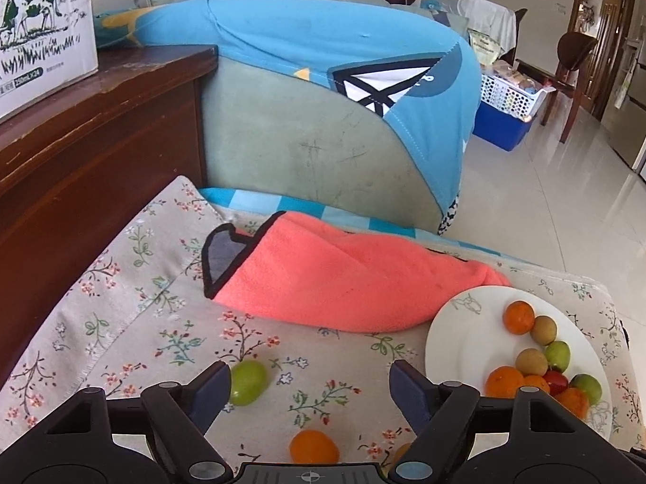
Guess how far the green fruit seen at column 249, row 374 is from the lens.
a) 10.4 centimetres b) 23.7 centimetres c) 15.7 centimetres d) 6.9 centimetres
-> b) 23.7 centimetres
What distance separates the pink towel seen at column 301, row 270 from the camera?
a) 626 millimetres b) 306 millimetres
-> b) 306 millimetres
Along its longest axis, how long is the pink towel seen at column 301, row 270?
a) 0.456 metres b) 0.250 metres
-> b) 0.250 metres
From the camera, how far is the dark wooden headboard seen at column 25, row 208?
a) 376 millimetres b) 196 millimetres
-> b) 196 millimetres
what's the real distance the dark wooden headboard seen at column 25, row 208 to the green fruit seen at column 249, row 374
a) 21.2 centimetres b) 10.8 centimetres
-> a) 21.2 centimetres
